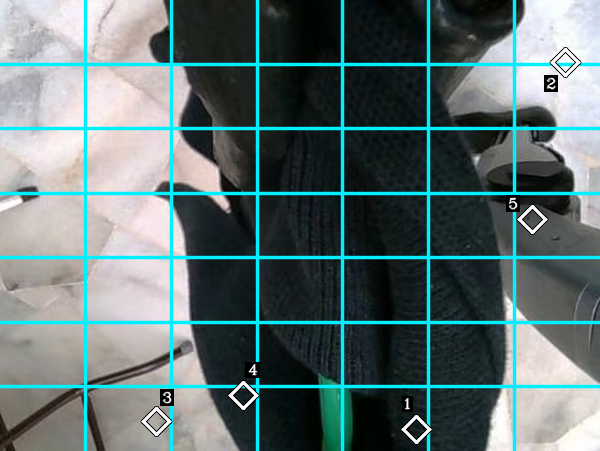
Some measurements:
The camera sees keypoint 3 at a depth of 45.7 inches.
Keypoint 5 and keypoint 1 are 13.7 inches apart.
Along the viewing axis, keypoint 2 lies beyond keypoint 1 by 26.0 inches.
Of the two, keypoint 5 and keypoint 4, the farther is keypoint 5.
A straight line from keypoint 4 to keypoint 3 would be 47.2 inches long.
